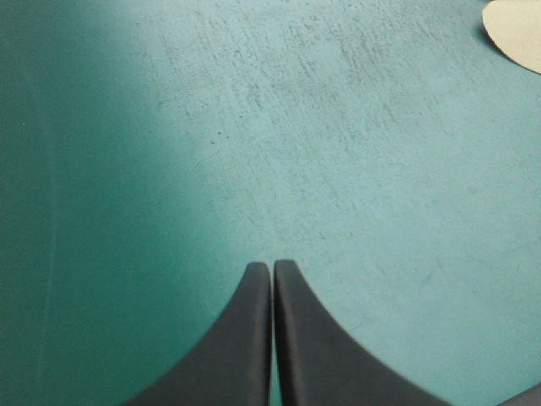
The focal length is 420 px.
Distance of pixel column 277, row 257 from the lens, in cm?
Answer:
~37.6 centimeters
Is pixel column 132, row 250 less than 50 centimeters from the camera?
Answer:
yep
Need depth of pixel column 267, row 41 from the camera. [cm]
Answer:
~49.4 centimeters
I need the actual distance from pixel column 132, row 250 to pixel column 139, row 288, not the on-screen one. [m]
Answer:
~0.036 meters
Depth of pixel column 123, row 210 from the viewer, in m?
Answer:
~0.404 meters
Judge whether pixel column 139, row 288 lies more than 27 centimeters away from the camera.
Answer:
yep
